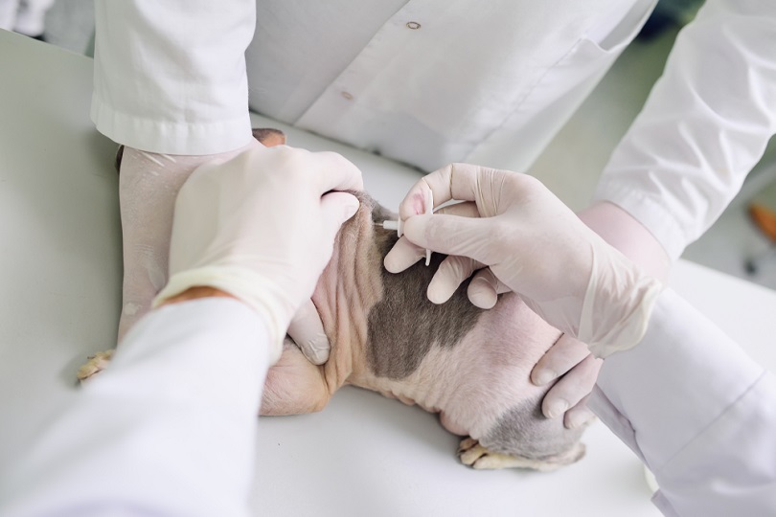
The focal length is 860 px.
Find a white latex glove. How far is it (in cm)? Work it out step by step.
Location: (533, 254)
Edge pixels: (418, 183), (646, 321)
Size in the image = √((646 − 418)² + (321 − 183)²) = 267 px
Actual size ≈ 17.0 cm
Depth = focal length × actual size ÷ size in the image = 860 × 17.0 ÷ 267 = 54.8 cm
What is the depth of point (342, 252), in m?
0.61
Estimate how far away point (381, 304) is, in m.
0.61
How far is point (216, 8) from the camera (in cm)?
53.6
